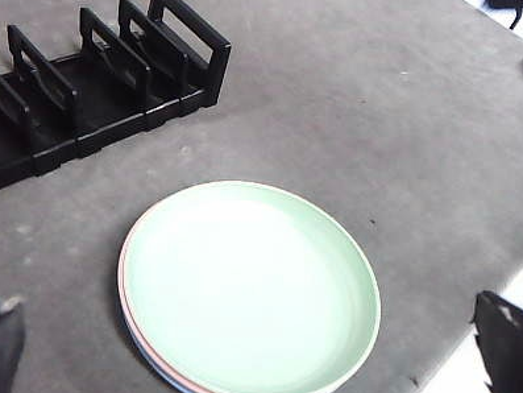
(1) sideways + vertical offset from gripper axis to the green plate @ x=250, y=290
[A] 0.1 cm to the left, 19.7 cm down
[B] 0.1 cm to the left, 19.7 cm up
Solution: A
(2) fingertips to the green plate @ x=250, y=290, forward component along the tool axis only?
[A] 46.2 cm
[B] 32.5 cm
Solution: B
